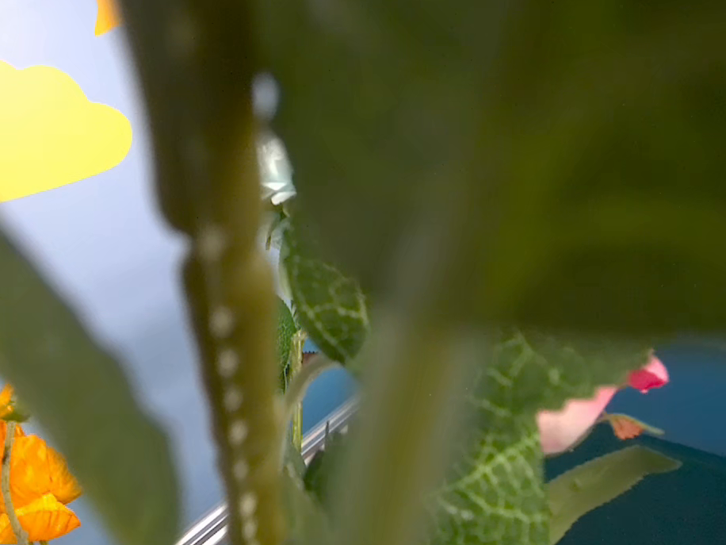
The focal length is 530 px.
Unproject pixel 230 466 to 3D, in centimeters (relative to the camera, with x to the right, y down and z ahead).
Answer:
(-2.2, 3.0, 8.6)

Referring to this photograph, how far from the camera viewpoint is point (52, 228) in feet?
1.53

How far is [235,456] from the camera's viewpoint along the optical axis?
0.09 metres

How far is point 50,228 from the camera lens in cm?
46.4

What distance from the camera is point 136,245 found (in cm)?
53.1

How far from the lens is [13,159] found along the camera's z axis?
432mm

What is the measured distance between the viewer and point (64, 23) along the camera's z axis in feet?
1.49

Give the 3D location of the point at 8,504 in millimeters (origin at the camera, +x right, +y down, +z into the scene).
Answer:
(-155, 95, 212)

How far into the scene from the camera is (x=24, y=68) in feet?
1.42

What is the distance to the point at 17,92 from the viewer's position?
429mm

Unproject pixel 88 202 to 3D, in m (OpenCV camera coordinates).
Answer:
(-0.275, -0.064, 0.488)

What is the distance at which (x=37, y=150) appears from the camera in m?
0.45
